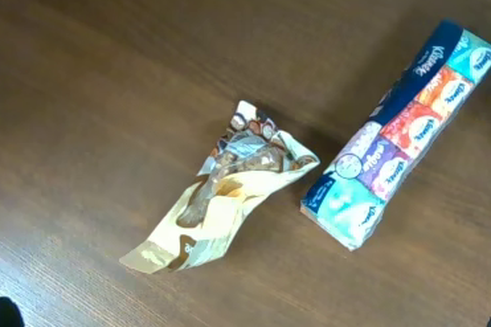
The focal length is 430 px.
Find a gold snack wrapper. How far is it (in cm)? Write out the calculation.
Location: (257, 160)
Endpoints: (175, 269), (279, 132)
Size in pixels = sqrt((279 - 175)**2 + (269 - 132)**2) = 172 px
Real size ~ 17.3 cm
Distance = focal length * real size / size in pixels = 430 * 17.3 / 172 = 43.2 cm
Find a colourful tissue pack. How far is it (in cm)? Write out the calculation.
Location: (351, 192)
Endpoints: (374, 110), (427, 152)
Size in pixels = sqrt((427 - 374)**2 + (152 - 110)**2) = 68 px
Real size ~ 6.9 cm
Distance = focal length * real size / size in pixels = 430 * 6.9 / 68 = 43.6 cm
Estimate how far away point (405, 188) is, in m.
0.48
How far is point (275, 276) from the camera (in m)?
0.46
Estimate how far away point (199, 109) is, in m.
0.51
